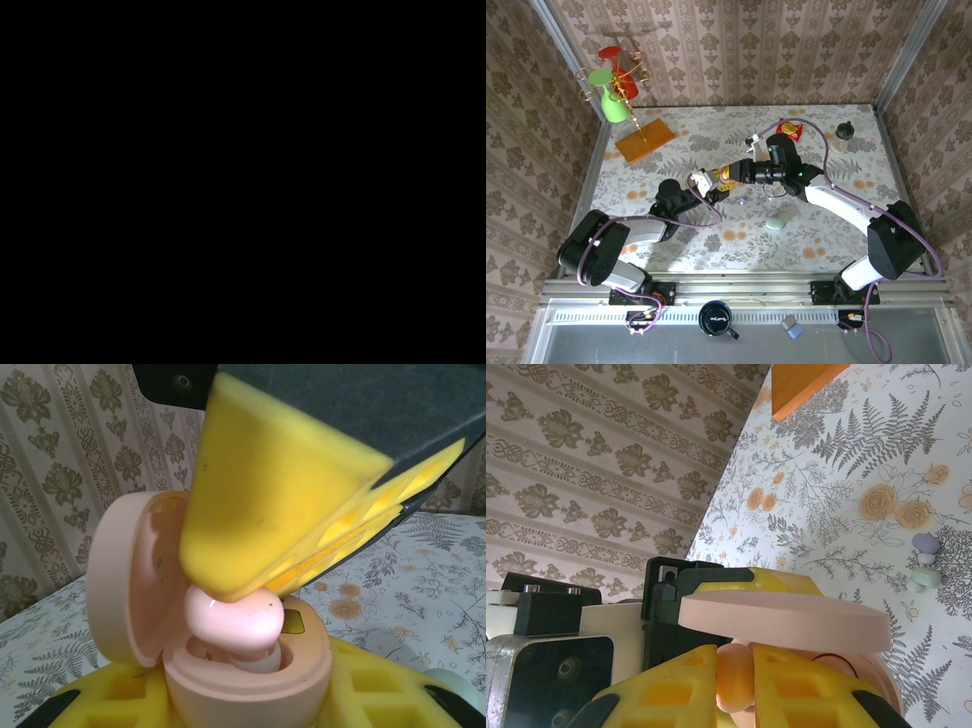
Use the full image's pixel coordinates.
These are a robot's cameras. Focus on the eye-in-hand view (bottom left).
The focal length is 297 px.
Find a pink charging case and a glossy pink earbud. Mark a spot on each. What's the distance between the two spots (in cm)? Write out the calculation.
Pink charging case: pixel (250, 686), depth: about 5.3 cm
Glossy pink earbud: pixel (235, 618), depth: about 5.5 cm
Offset across the image: about 1.2 cm
Depth offset = 5.5 - 5.3 = 0.2 cm
Distance = sqrt(offset across the image^2 + depth offset^2) = sqrt(1.2^2 + 0.2^2) = 1.2 cm
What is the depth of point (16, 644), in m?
0.390
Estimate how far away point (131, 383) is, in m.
0.588
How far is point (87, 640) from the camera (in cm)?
37.9
